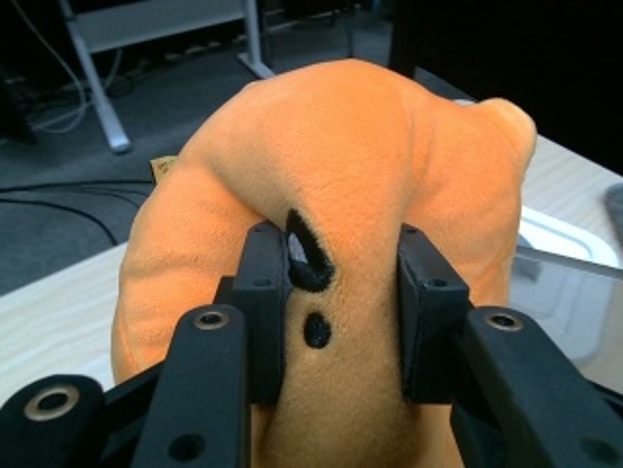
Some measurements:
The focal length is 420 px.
Give me the range from the camera to the point at (590, 242).

44.4 cm

Measure how far the point at (45, 365) and the point at (220, 80) are from each other.

192.9 cm

Distance between the point at (590, 242) and the point at (540, 188) please

9.0 cm

In the actual world, the point at (92, 170) is how far from the point at (67, 55)?

74.5 cm

i need the depth for the point at (220, 80)

206.1 cm

